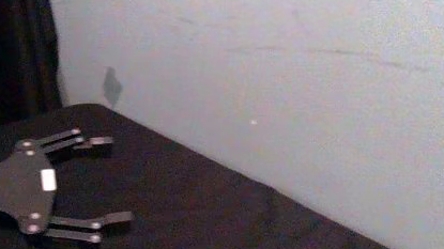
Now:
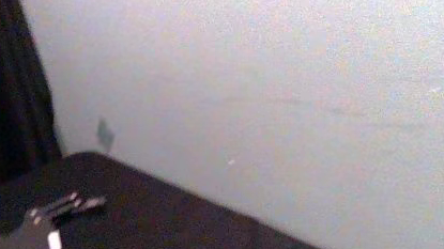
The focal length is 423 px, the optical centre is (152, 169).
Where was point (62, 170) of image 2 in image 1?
[62, 118]
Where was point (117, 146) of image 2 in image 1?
[124, 99]
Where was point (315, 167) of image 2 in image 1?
[354, 131]
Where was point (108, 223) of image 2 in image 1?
[108, 177]
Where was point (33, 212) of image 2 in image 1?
[26, 143]
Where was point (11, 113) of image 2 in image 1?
[11, 54]
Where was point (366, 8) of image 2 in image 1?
out of view
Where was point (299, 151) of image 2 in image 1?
[338, 111]
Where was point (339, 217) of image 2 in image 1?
[375, 192]
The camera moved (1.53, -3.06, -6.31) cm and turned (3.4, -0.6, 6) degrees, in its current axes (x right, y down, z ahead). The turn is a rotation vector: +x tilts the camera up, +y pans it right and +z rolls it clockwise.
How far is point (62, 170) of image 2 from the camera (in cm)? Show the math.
In image 1: (62, 118)
Lens distortion: small
Corrected for the turn = (62, 118) rotated by (-3.4, 0.6, -6) degrees = (64, 153)
Shift in y = 153 − 170 = -17 px
Pixels from centre = 153 − 169 = -16 px
Depth = (focal length × move down − pixels from centre × move ahead) ÷ shift = (423 × (-3.06) − (-16) × (-6.31)) ÷ (-17) = (-1294.38 − 100.96) ÷ (-17) = -1395.34 ÷ (-17) = 82.1 cm
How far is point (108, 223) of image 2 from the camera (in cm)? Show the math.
In image 1: (108, 177)
Lens distortion: small
Corrected for the turn = (108, 177) rotated by (-3.4, 0.6, -6) degrees = (115, 206)
Shift in y = 206 − 223 = -17 px
Pixels from centre = 206 − 169 = 37 px
Depth = (focal length × move down − pixels from centre × move ahead) ÷ shift = (423 × (-3.06) − 37 × (-6.31)) ÷ (-17) = (-1294.38 − (-233.47)) ÷ (-17) = -1060.91 ÷ (-17) = 62.4 cm
